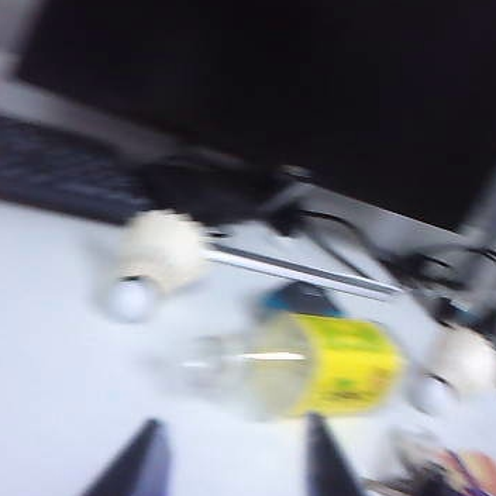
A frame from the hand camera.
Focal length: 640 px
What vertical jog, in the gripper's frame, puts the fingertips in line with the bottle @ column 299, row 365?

Down 21.4 cm.

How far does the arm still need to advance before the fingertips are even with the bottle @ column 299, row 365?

22.6 cm.

